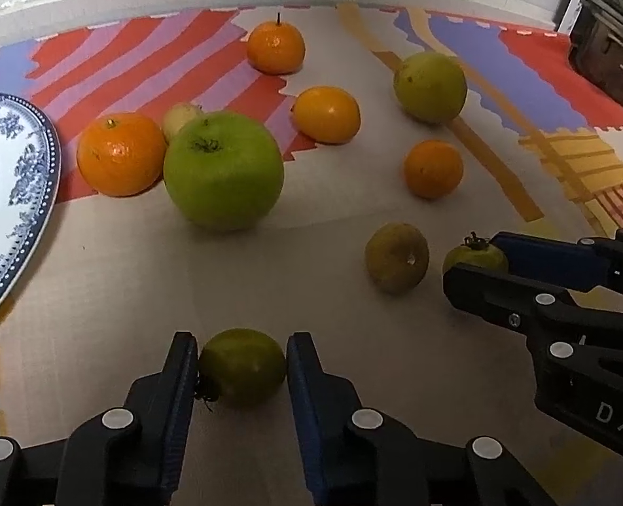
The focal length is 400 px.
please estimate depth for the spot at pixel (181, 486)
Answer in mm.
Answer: 111mm
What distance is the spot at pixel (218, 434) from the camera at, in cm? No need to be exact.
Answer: 12cm
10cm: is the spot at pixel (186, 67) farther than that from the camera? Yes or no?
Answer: Yes
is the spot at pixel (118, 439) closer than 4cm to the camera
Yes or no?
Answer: No
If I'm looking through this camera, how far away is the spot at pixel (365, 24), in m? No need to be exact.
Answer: 0.34m
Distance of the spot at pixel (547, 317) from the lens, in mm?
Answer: 108mm
